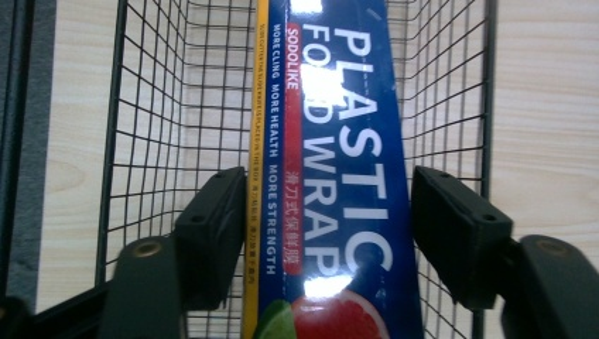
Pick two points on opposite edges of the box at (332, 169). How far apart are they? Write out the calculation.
Real size: about 4.2 cm
Edge pixels: (249, 169), (404, 169)
Apparent size = 404 - 249 = 155 px
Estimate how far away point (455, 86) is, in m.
0.20
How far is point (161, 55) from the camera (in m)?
0.19
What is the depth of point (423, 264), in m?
0.20
